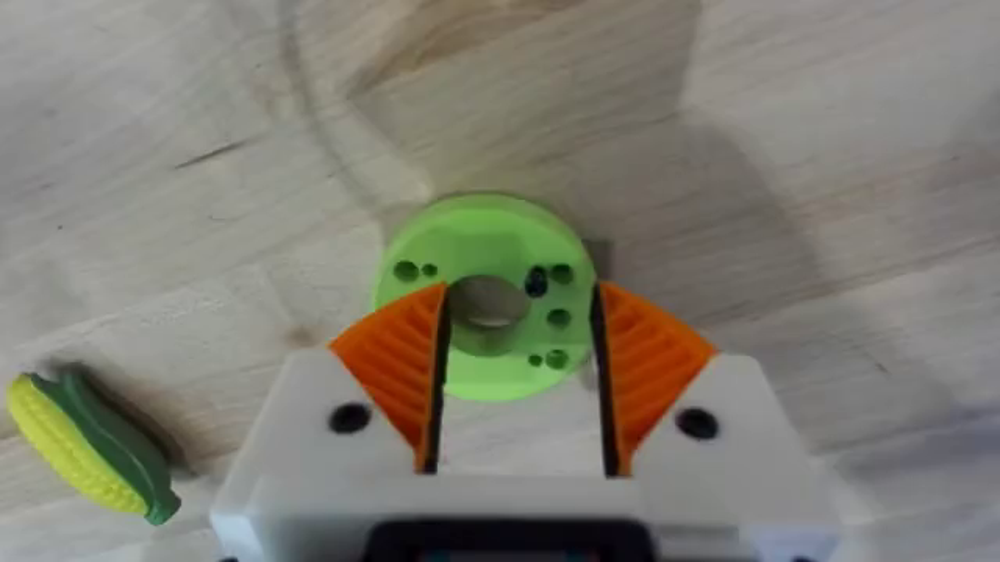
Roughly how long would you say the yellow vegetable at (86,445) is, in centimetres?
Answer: 9.5 cm
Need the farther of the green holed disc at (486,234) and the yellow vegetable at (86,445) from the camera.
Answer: the yellow vegetable
